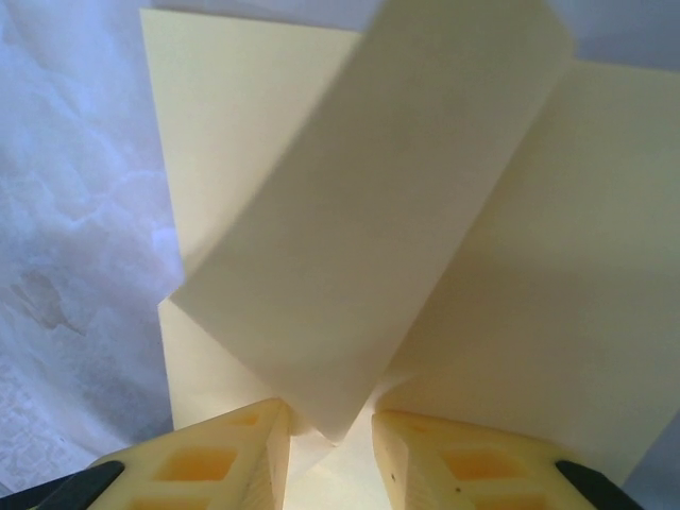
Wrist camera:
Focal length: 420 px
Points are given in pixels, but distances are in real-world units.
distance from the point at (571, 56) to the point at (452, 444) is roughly 2.3 inches
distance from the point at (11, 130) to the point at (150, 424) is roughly 4.2 inches
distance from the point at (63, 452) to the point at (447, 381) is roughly 10.7 inches
